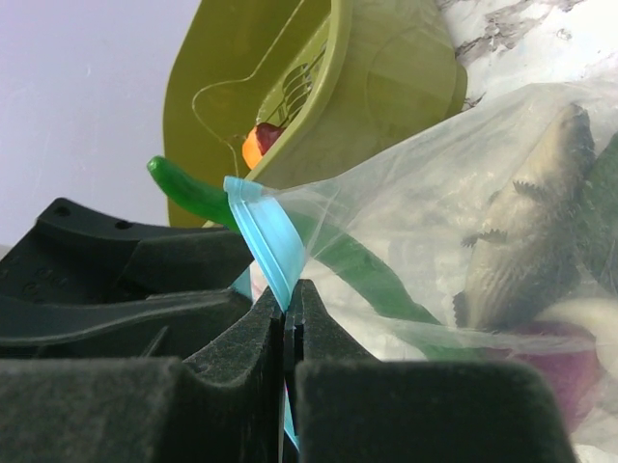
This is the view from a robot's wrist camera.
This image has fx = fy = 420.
(1) Tell me the distance from the camera to point [67, 260].
Solution: 21.5 centimeters.
(2) Which object lies further away from the lens, point [305, 174] or point [34, 232]?
Solution: Point [305, 174].
(3) Answer this for the image: point [594, 78] closer to the camera than point [94, 341]? (Y/N)
Solution: N.
(4) From this vantage point, how far off is point [157, 118]?
Solution: 74.1 centimeters.
(5) Please report the distance between the lens and point [148, 154].
Solution: 73.8 centimeters.
(6) Estimate the real-world distance between point [67, 260] and point [305, 174].
Solution: 21.1 centimeters.
